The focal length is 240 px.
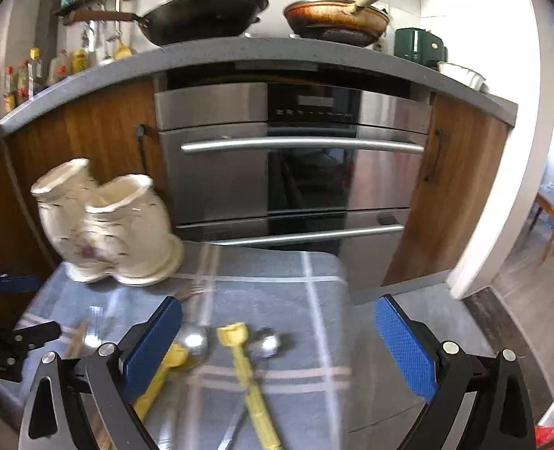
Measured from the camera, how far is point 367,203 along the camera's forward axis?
0.564 m

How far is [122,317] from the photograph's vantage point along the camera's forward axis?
220 mm

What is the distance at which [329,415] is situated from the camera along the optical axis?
0.148 metres

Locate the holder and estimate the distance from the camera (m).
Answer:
(104, 227), 0.198 m

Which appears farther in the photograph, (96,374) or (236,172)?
(236,172)

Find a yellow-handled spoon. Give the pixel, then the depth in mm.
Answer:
(248, 374), 181 mm

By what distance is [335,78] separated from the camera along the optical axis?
476mm

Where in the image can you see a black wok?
(200, 13)

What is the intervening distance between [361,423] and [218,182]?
2.498 feet

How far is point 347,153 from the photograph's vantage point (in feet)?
1.580

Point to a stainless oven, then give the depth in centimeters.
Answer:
[294,165], 48.1 centimeters

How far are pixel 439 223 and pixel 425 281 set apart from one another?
12.70 inches

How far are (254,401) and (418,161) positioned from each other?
60.0 cm

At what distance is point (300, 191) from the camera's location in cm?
51.9

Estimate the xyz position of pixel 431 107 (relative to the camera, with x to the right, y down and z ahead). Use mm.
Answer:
(369, -285, 435)

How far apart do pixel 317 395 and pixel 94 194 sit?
30.9 cm

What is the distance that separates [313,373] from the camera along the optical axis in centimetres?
18.3

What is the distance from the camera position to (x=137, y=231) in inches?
8.42

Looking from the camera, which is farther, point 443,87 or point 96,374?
point 443,87

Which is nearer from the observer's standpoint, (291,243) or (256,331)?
(256,331)

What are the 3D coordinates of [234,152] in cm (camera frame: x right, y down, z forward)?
(-8.2, -14.0, 44.3)
